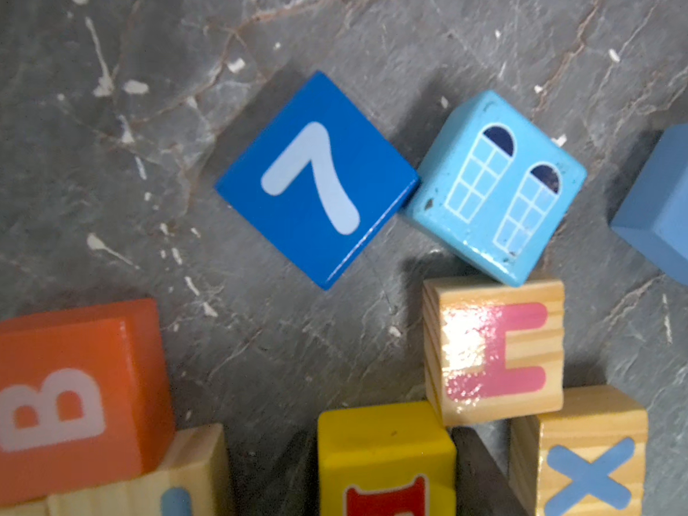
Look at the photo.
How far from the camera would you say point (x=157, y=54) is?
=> ~83 millimetres
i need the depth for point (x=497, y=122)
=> ~72 millimetres
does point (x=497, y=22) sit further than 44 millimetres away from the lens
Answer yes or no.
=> yes
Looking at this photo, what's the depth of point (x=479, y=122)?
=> ~71 millimetres
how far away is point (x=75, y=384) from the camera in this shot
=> ~76 millimetres
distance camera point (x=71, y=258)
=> ~87 millimetres
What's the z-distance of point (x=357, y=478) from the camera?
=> ~78 millimetres
